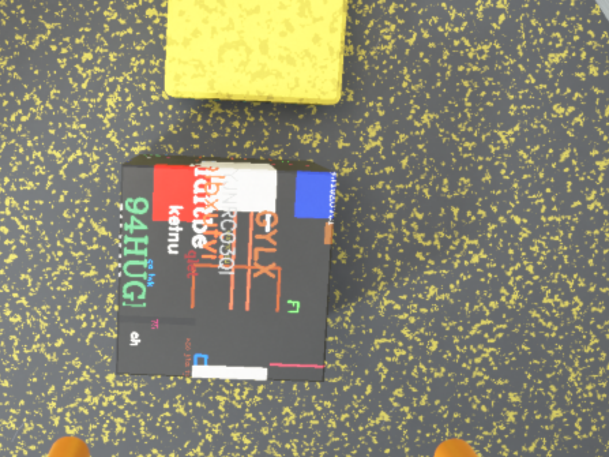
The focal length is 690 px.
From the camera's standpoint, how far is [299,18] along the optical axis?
0.861ft

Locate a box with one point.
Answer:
(224, 268)

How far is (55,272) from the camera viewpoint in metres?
0.298

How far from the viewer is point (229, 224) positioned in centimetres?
24.0

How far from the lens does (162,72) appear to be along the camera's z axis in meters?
0.291

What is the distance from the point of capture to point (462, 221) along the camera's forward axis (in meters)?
0.319

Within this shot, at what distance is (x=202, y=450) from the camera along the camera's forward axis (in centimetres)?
32.0

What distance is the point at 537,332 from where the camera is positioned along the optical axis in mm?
332

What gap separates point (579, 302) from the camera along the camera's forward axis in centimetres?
33.2
